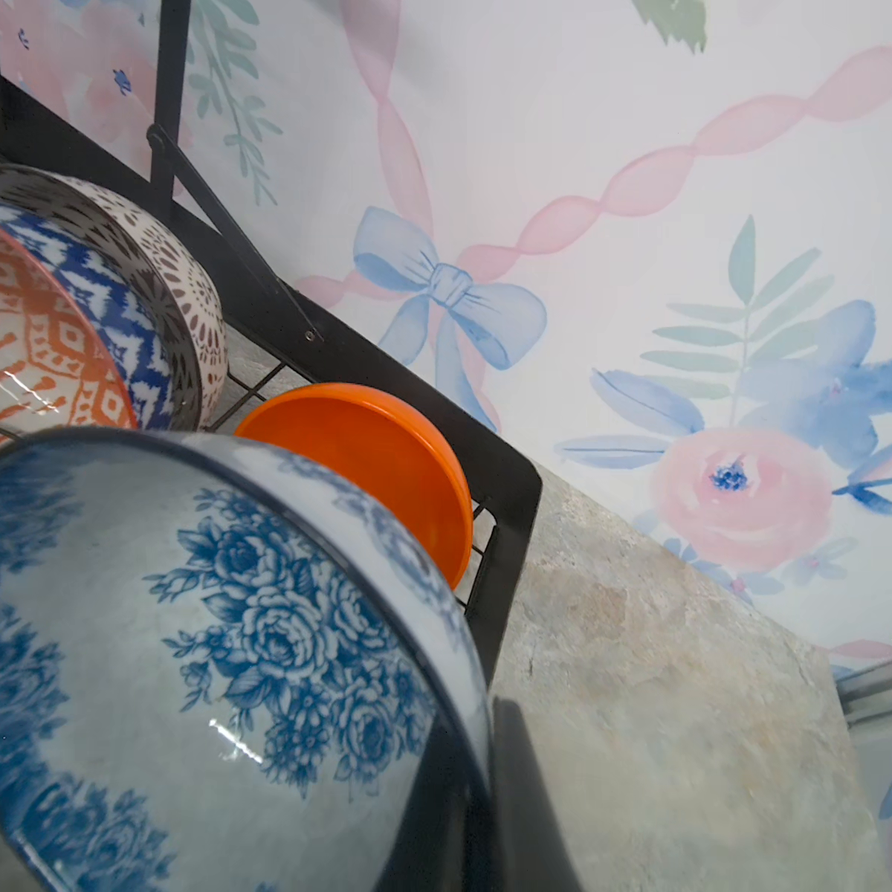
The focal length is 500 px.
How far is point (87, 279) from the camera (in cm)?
16.0
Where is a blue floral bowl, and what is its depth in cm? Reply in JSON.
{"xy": [204, 679], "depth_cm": 12.9}
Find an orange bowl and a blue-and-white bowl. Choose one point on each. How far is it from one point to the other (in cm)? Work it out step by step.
Orange bowl: pixel (348, 425), depth ≈ 20.8 cm
Blue-and-white bowl: pixel (125, 326), depth ≈ 16.8 cm
Difference in the image plane ≈ 7.0 cm
Depth difference = 20.8 - 16.8 = 4.0 cm
Total distance = √(difference in the image plane² + depth difference²) = √(7.0² + 4.0²) = 8.1 cm
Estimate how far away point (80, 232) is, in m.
0.174
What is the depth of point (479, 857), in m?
0.061
